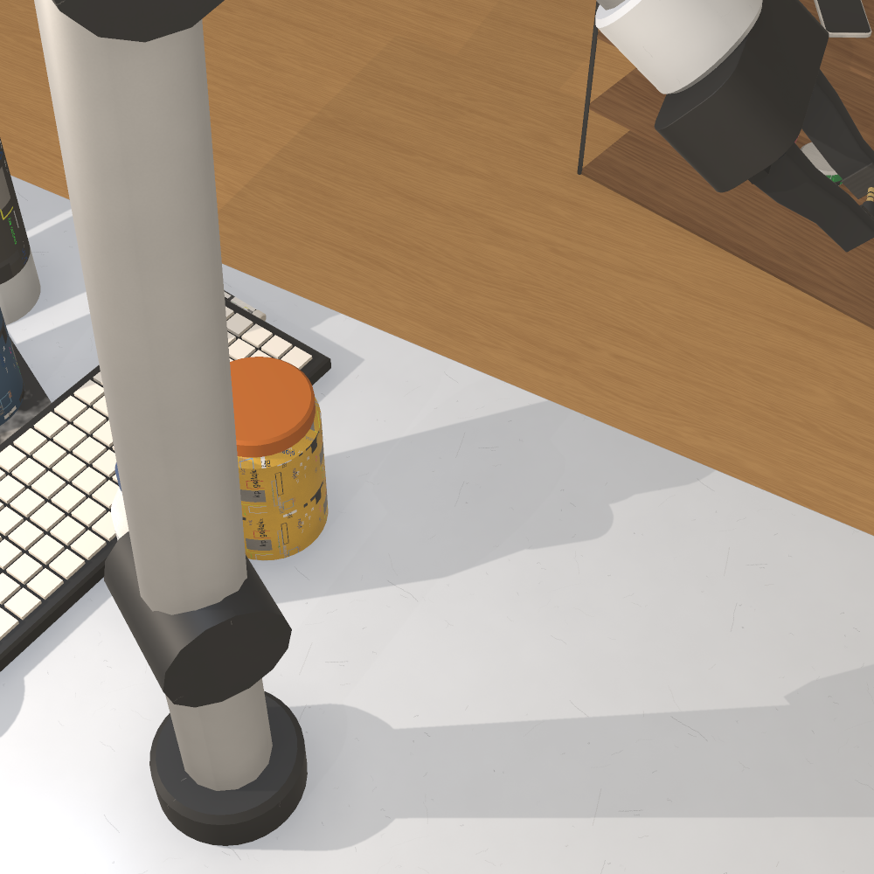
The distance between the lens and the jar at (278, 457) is 87 centimeters.
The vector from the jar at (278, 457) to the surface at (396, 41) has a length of 209 centimeters.
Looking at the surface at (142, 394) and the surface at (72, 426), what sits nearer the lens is the surface at (142, 394).
